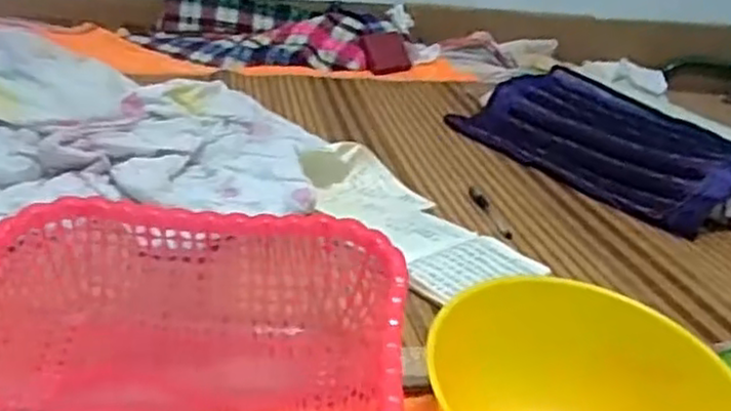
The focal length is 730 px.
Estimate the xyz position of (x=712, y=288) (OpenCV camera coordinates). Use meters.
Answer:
(0.347, 0.084, 0.735)

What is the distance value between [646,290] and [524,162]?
14.60 inches

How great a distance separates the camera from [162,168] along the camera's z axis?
0.865 meters

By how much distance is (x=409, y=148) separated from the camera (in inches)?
43.15

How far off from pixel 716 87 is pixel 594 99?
68.8 centimetres

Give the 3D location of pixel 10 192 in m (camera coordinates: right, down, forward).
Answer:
(-0.395, -0.015, 0.798)

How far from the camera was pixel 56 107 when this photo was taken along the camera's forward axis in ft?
3.159

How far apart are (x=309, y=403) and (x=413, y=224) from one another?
0.319 metres

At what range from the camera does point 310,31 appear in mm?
1503

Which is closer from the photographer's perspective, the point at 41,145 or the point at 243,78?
the point at 41,145

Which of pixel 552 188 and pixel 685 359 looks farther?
pixel 552 188

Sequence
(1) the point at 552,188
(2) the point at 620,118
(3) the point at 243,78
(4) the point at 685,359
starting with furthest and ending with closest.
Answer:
(3) the point at 243,78
(2) the point at 620,118
(1) the point at 552,188
(4) the point at 685,359

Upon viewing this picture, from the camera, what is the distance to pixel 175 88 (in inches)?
37.45

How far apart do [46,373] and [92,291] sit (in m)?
0.072

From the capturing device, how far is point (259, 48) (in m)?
1.447

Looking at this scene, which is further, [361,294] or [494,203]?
[494,203]

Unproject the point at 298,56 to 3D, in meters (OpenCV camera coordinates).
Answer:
(-0.133, -0.294, 1.447)

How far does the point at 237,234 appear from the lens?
563mm

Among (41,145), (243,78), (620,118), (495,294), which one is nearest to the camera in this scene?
(495,294)

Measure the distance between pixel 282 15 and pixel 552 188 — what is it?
0.841 m

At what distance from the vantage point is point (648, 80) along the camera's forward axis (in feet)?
5.195

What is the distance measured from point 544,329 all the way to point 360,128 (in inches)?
27.39

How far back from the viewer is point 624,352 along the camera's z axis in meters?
0.491
